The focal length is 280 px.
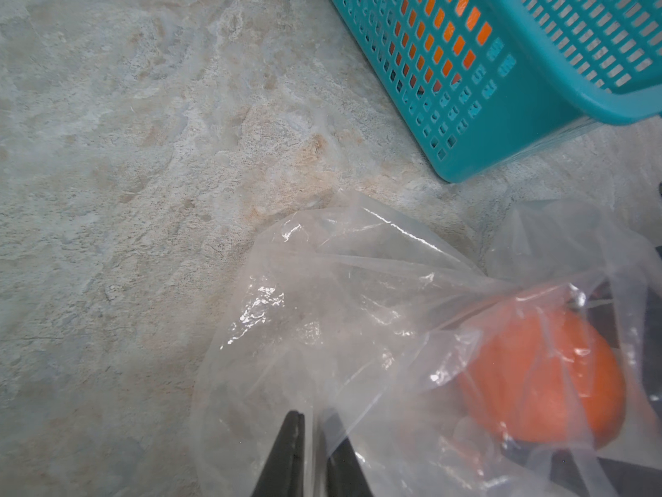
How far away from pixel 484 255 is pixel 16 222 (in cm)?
29.3

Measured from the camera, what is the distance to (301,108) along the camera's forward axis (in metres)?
0.220

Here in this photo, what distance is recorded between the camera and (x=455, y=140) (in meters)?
0.203

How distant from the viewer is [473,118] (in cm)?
18.1

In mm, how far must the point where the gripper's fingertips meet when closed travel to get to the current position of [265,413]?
61

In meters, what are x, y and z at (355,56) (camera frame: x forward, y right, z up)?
(0.259, 0.021, 0.161)

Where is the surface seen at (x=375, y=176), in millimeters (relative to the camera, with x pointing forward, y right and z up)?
(215, 33, 50)

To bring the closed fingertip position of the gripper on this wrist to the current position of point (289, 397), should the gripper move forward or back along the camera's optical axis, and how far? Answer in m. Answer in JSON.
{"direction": "forward", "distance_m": 0.054}

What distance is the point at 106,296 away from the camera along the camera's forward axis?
137 millimetres

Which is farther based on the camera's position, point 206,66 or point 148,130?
point 206,66

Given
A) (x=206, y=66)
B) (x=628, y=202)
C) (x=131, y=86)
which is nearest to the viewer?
(x=131, y=86)

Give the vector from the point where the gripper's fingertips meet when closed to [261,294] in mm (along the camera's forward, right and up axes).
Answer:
(67, -35, 29)

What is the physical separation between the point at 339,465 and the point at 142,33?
279mm

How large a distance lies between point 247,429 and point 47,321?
11.1cm

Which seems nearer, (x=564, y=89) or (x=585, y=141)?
(x=564, y=89)

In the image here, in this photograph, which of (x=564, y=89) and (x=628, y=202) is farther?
(x=628, y=202)

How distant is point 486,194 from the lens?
0.242m

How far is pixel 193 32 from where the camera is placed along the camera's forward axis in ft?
0.709

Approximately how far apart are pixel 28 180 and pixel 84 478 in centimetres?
14.8

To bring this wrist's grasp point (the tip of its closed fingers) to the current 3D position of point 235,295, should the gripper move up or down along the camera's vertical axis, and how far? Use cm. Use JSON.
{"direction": "up", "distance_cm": 2.9}

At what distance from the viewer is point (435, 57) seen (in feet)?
0.622

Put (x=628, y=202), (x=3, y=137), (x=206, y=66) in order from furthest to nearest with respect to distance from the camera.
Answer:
(x=628, y=202)
(x=206, y=66)
(x=3, y=137)

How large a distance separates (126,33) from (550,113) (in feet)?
0.901

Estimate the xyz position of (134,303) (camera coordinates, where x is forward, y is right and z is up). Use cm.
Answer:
(13.9, -10.4, -2.7)

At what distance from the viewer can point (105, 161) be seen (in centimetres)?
16.1

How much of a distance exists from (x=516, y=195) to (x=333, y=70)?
0.188m

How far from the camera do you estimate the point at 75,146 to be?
159mm
